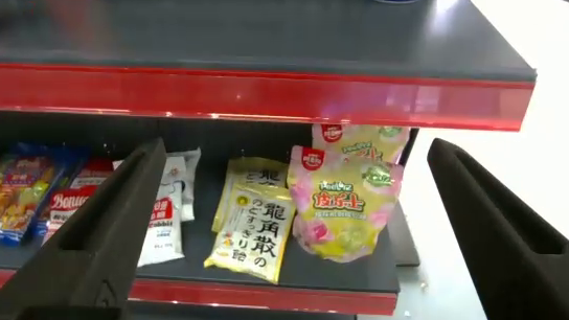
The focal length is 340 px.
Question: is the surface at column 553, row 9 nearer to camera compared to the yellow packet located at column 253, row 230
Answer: No

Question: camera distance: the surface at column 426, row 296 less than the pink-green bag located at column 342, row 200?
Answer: No

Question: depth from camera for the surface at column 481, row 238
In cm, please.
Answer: 9.5 cm

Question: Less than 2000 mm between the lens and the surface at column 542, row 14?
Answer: No

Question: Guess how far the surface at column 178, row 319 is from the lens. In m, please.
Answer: 0.923 m

